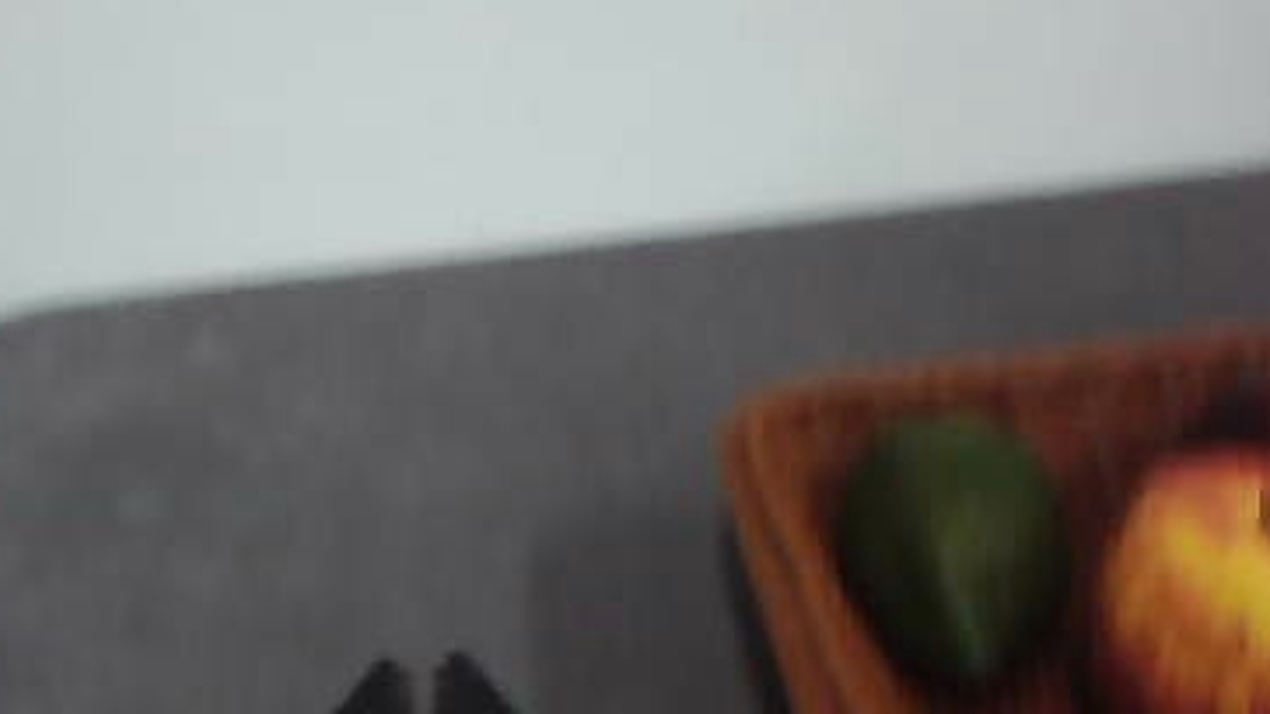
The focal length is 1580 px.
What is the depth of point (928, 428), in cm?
41.7
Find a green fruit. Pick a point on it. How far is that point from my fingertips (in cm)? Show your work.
Where the fingertips would meet: pixel (438, 706), depth ≈ 12.3 cm
Green fruit: pixel (953, 544), depth ≈ 38.7 cm
Forward = object depth − fingertip depth = 38.7 − 12.3 = 26.4 cm
Right of the fingertips ≈ 12.7 cm
Down from the fingertips ≈ 2.4 cm
Distance = √(forward² + right² + down²) = √(26.4² + 12.7² + 2.4²) = 29.4 cm
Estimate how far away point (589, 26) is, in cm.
70.5
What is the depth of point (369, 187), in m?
0.736
